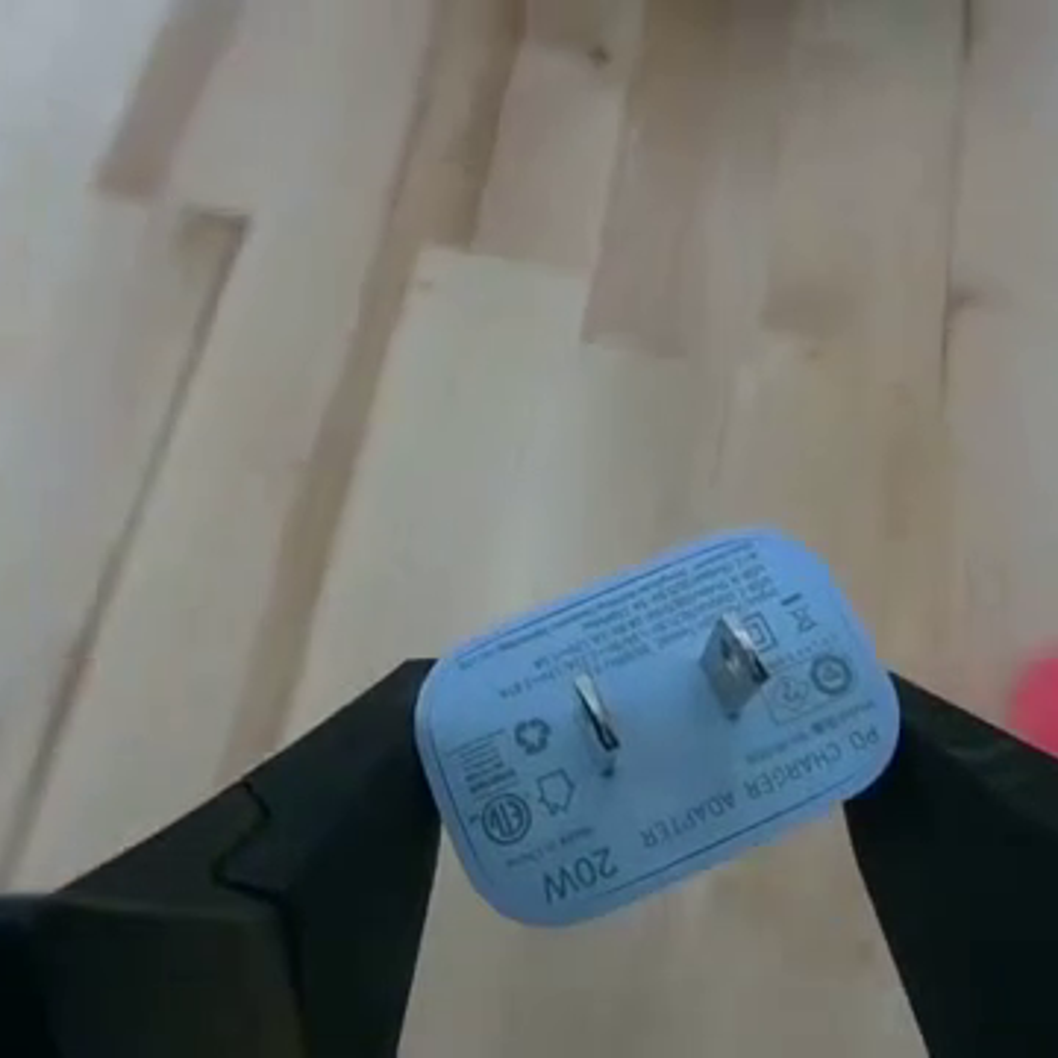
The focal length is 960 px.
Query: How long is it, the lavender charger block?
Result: That's around 3.9 centimetres.
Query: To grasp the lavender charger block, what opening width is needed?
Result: About 2.5 centimetres across.
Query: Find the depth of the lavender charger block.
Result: That's 8.1 centimetres.
